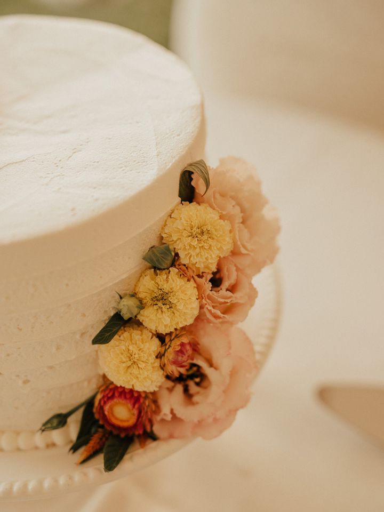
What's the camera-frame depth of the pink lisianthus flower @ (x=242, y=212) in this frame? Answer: 16.1 in from the camera.
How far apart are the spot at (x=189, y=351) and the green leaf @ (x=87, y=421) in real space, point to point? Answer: It's about 2.5 in.
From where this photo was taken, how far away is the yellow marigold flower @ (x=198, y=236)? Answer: Its depth is about 14.9 in.
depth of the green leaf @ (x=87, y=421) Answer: Estimated at 16.0 in.
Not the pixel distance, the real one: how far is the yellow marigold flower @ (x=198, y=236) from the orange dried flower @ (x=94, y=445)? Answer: It comes to 4.4 in.
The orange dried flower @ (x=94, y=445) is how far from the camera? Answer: Approximately 15.7 in.
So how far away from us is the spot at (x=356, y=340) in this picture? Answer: Depth: 20.7 in.
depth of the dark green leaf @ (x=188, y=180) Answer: Estimated at 15.2 in.
